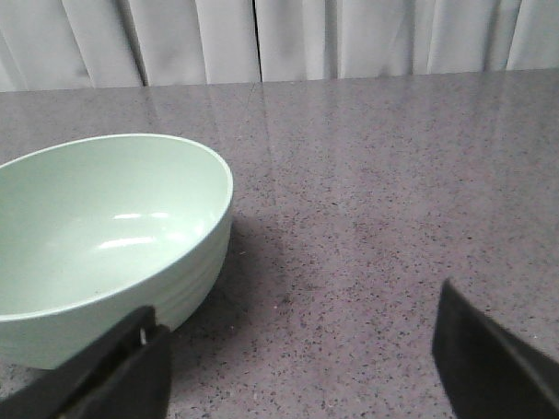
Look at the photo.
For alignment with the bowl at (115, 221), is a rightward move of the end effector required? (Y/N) N
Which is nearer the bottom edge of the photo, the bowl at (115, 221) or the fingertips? The fingertips
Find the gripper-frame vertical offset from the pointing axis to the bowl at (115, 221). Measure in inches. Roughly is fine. 3 inches down
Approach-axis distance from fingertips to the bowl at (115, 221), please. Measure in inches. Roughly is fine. Approximately 10 inches
